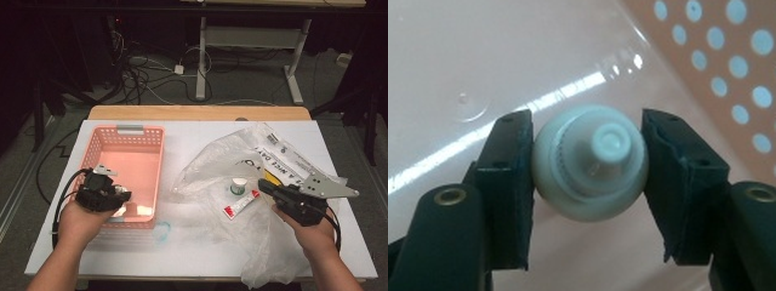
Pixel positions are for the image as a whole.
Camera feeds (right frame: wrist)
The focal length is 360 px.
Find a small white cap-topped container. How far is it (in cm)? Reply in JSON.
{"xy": [590, 161], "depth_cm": 8.9}
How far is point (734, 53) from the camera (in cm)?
13.9
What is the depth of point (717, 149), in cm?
16.7
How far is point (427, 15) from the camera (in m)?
0.180
